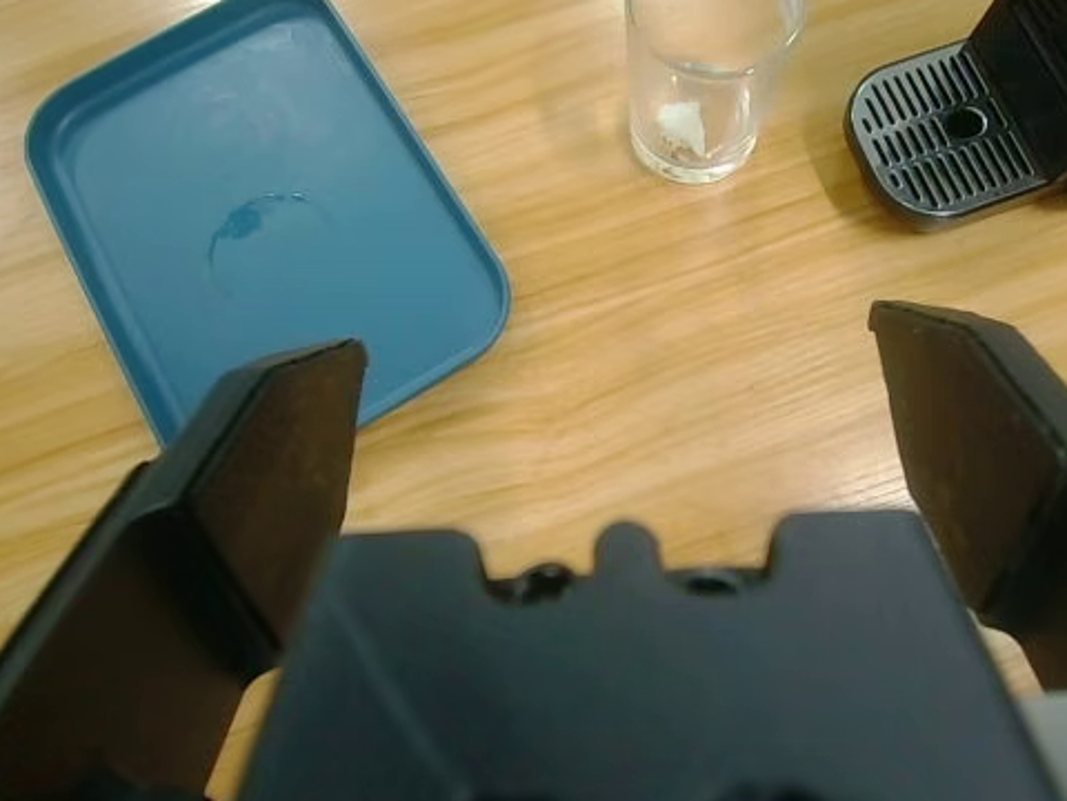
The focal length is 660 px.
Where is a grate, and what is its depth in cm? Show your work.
Position in the image: (941, 152)
Endpoints: (890, 66), (977, 211)
Size in pixels = √((977 − 890)² + (211 − 66)²) = 169 px
Real size ≈ 8.2 cm
Depth = focal length × real size / size in pixels = 660 × 8.2 / 169 = 32.0 cm
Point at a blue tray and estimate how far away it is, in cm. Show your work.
Position in the image: (250, 203)
Endpoints: (98, 313), (421, 145)
Size in pixels = √((421 − 98)² + (313 − 145)²) = 364 px
Real size ≈ 17.3 cm
Depth = focal length × real size / size in pixels = 660 × 17.3 / 364 = 31.4 cm
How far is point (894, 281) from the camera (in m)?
0.32
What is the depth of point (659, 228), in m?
0.33
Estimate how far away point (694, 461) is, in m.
0.30
